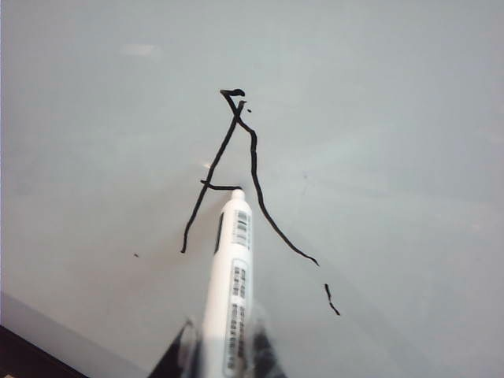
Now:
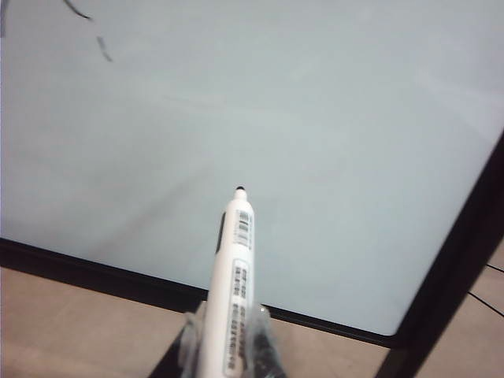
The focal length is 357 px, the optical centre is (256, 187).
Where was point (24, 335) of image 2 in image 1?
out of view
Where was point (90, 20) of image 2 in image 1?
[318, 262]
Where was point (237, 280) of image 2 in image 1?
moved
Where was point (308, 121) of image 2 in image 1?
out of view
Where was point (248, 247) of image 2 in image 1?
moved
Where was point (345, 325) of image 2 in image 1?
out of view
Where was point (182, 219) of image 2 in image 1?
out of view
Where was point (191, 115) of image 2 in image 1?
out of view
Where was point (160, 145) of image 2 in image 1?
out of view
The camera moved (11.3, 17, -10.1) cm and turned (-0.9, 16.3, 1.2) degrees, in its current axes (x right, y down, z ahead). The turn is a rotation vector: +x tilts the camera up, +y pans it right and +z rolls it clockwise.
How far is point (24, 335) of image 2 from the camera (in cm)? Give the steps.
Same point in image 1: out of view, so can't triangulate
Estimated depth ~ 108.6 cm
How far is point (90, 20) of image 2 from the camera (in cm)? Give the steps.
Same point in image 1: (318, 262)
Lens distortion: small
Without the rotation = (318, 262) rotated by (0.9, -16.3, -1.2) degrees = (217, 255)
Disparity in y = 255 - 20 = 235 px
Pixels from centre = 255 - 187 = 68 px
Depth = (focal length * move down - pixels from centre * move ahead) / disparity = (357 * 17 - 68 * (-10.1)) / 235 = (6069 - (-686.8)) / 235 = 6755.8 / 235 = 28.7 cm
